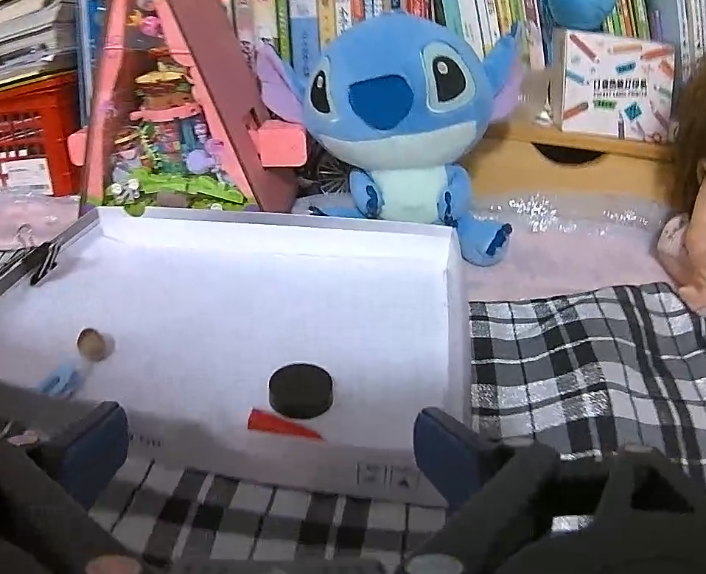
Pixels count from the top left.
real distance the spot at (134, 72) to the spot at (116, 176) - 0.097 meters
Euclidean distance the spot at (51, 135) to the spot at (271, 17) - 0.259 meters
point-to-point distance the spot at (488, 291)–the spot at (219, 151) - 0.228 meters
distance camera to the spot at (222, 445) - 0.223 meters
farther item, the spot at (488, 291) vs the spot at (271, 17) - The spot at (271, 17)
